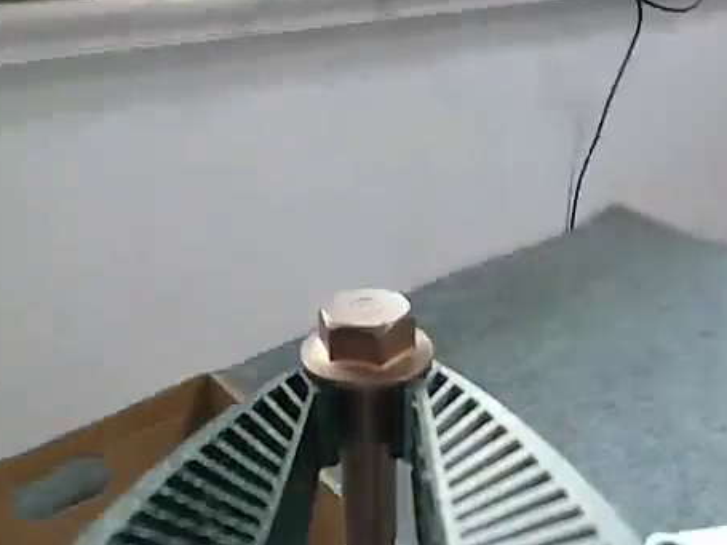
Q1. how far away is point 492,302 from the camera in this shot
A rough figure will do. Spell it out.
A1. Fifty-eight centimetres.

Q2. Can you tell how far point 606,39 is from the camera? A rough figure will do. Spell it out.
A2. Sixty-nine centimetres.

Q3. Point 135,15 to point 146,379, how far? A rough figure will do. Spell it out.
A3. Twenty-five centimetres.

